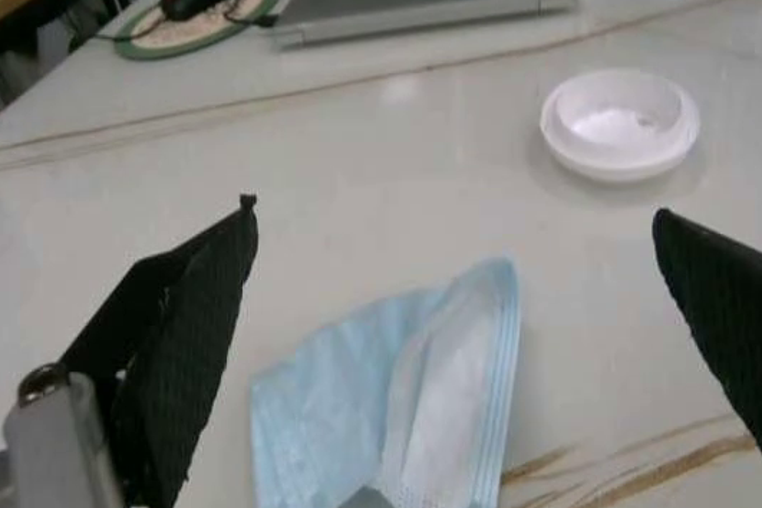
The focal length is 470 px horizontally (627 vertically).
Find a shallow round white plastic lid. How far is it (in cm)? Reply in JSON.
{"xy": [619, 125], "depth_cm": 31.8}
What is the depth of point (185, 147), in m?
0.40
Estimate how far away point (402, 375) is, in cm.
20.9
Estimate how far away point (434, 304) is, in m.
0.24
